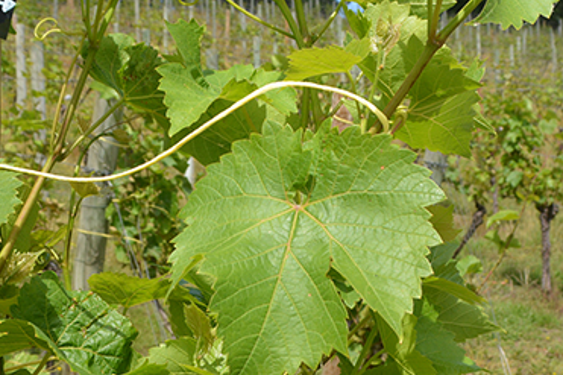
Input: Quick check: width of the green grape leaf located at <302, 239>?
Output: About 0.175 metres, judging by the image.
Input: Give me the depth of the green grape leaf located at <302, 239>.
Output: Somewhere near 0.712 metres.
